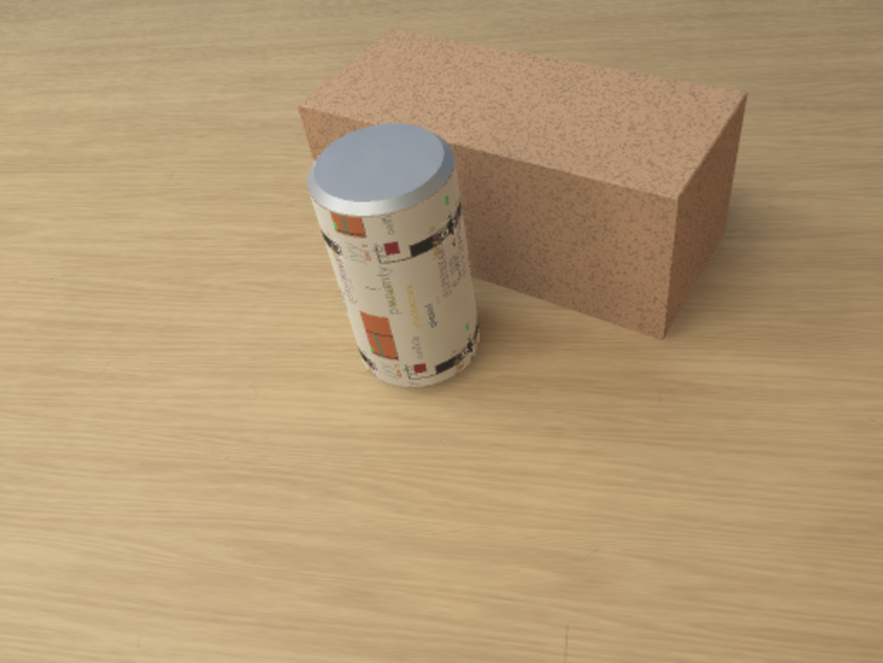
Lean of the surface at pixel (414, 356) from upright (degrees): 0
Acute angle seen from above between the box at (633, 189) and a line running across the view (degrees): 33
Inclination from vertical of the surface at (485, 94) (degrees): 90
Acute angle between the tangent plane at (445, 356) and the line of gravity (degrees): 0
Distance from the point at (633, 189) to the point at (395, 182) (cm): 10.8
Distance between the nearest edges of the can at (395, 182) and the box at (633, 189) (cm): 2.6
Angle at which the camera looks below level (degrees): 46
